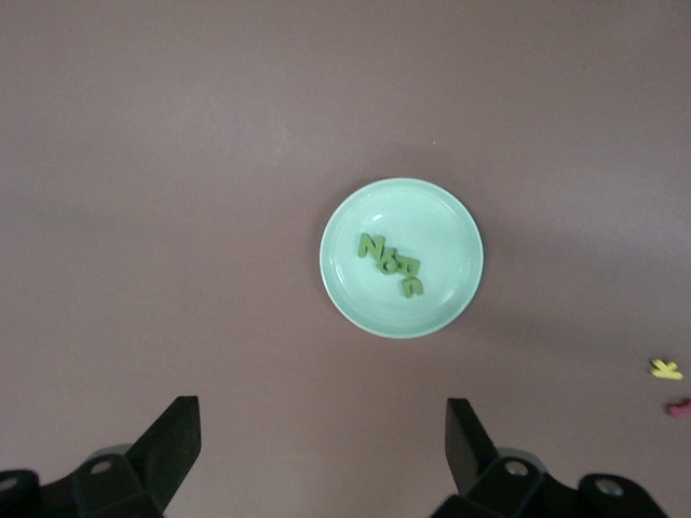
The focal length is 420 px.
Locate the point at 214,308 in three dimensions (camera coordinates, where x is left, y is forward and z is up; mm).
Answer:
(185, 575, -61)

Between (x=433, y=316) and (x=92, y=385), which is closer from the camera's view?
(x=433, y=316)

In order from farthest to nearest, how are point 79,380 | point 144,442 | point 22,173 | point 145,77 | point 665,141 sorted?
point 79,380 > point 22,173 > point 145,77 > point 665,141 > point 144,442

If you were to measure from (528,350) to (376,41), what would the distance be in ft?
1.417

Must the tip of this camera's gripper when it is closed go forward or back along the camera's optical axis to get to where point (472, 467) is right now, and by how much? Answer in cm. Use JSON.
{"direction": "back", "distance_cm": 4.7}

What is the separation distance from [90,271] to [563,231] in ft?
2.077

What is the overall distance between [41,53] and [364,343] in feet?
1.841

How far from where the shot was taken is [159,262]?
1.871 feet

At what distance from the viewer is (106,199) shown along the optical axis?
22.04 inches

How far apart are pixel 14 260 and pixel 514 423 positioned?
736mm

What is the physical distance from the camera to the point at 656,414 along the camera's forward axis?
1.797ft

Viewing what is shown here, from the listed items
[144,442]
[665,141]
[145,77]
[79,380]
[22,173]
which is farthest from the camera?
[79,380]

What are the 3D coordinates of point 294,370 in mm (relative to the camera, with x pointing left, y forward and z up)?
(76, 582, -149)

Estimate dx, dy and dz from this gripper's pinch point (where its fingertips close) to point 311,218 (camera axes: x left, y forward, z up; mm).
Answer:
(38, 376, 120)

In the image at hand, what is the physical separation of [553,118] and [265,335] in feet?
1.497

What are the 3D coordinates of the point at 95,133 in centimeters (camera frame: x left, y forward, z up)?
(33.3, 54.4, 17.1)

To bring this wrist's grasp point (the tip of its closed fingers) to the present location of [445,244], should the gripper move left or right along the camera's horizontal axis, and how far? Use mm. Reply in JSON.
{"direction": "right", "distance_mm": 131}

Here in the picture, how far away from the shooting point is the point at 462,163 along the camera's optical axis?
1.676 ft

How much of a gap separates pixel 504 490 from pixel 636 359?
22.00 inches

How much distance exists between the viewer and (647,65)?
0.473 m

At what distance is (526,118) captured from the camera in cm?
49.5

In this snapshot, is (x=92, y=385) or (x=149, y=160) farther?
(x=92, y=385)

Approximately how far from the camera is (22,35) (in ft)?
1.738

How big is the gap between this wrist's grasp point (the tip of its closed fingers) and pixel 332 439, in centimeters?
47.3

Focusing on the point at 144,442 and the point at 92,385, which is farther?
the point at 92,385

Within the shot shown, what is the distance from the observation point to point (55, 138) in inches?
21.67

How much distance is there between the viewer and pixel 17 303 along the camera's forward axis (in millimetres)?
601
